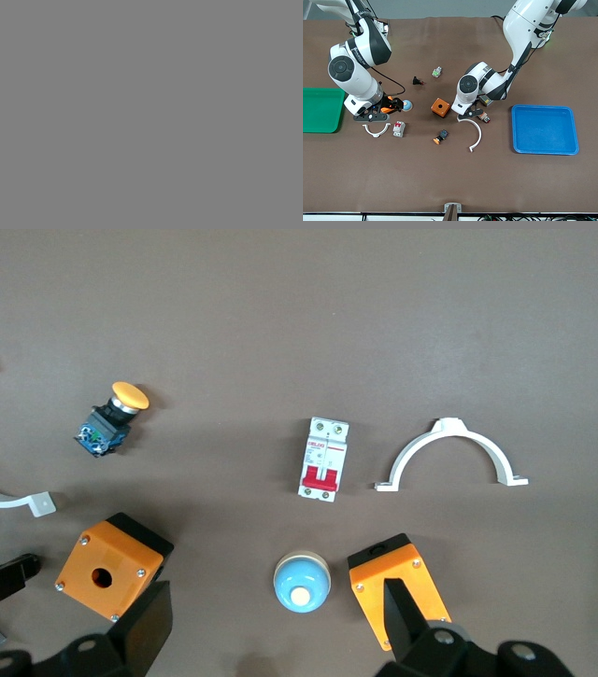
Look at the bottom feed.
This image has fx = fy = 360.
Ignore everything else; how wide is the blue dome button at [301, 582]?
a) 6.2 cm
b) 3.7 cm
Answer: a)
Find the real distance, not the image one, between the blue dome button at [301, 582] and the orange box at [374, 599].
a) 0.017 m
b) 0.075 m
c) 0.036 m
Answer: b)
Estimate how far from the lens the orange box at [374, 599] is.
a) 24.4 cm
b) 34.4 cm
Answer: b)
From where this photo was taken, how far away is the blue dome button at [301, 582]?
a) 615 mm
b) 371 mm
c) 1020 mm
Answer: b)
